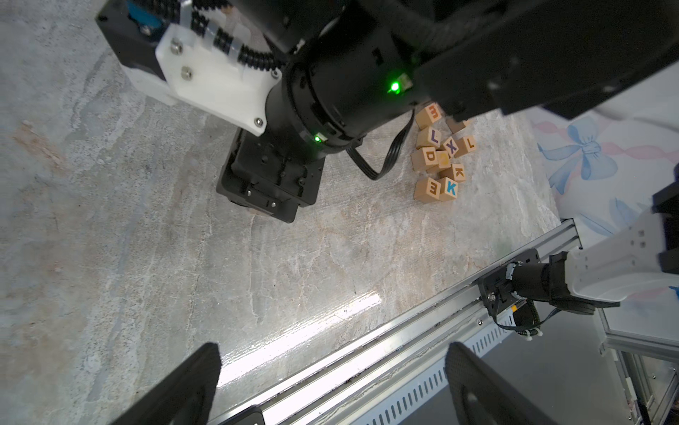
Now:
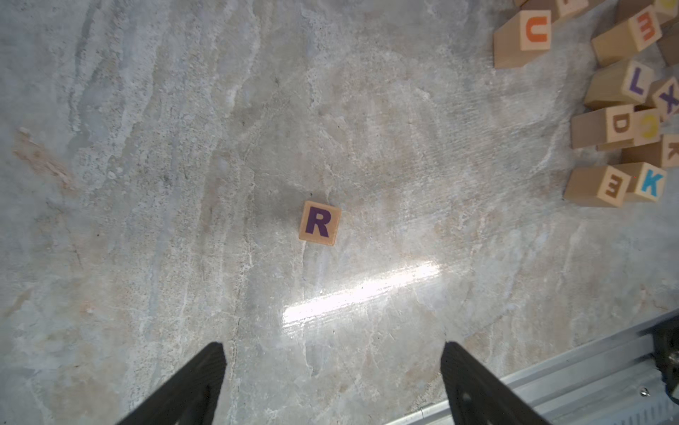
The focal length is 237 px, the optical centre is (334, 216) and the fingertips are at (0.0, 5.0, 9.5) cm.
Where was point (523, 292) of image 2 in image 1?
[400, 256]
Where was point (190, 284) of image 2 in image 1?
[158, 247]
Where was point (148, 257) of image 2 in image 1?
[123, 225]
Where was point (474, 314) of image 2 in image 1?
[371, 271]
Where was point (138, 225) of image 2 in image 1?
[118, 200]
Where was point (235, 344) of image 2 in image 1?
[193, 297]
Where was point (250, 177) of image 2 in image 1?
[213, 172]
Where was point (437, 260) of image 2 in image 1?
[344, 234]
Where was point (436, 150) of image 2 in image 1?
[338, 165]
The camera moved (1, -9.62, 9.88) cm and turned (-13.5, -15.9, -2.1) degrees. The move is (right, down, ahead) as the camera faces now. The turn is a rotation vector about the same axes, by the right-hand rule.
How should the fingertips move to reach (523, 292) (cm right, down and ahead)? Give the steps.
Match in image 1: (400, 256)
Lens distortion: small
Corrected for the turn = (400, 256) rotated by (13.5, 15.9, 2.1) degrees = (477, 205)
Shift in y = 205 - 292 = -87 px
Pixels from centre = 205 - 216 = -11 px
Depth = (focal length × move down - pixels from centre × move ahead) / shift = (237 × (-9.62) - (-11) × 9.88) / (-87) = (-2279.94 - (-108.68)) / (-87) = -2171.26 / (-87) = 25.0 cm
Right of the camera ≈ 20.0 cm
Down from the camera ≈ 7.4 cm
Offset = (right, down, depth) - fingertips = (20.0, 7.4, 25.0) - (0.0, 5.0, 9.5) = (20.0, 2.4, 15.5) cm
Between the fingers? no
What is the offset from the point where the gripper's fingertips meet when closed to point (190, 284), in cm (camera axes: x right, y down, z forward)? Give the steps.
Match in image 1: (158, 247)
Lens distortion: small
Corrected for the turn = (158, 247) rotated by (13.5, 15.9, 2.1) degrees = (245, 186)
Shift in y = 186 - 284 = -98 px
Pixels from centre = 186 - 216 = -30 px
Depth = (focal length × move down - pixels from centre × move ahead) / shift = (237 × (-9.62) - (-30) × 9.88) / (-98) = (-2279.94 - (-296.4)) / (-98) = -1983.54 / (-98) = 20.2 cm
Right of the camera ≈ -12.2 cm
Down from the camera ≈ 5.4 cm
Offset = (right, down, depth) - fingertips = (-12.2, 5.4, 20.2) - (0.0, 5.0, 9.5) = (-12.2, 0.4, 10.7) cm
Between the fingers? no
